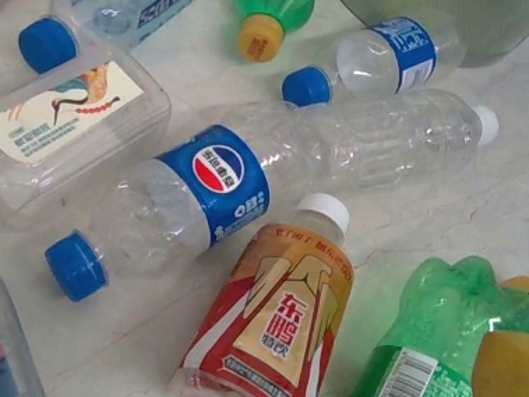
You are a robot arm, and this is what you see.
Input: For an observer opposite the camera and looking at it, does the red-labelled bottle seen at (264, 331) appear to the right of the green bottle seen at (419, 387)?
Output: yes
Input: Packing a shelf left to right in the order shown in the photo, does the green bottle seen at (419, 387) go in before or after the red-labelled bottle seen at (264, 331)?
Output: after
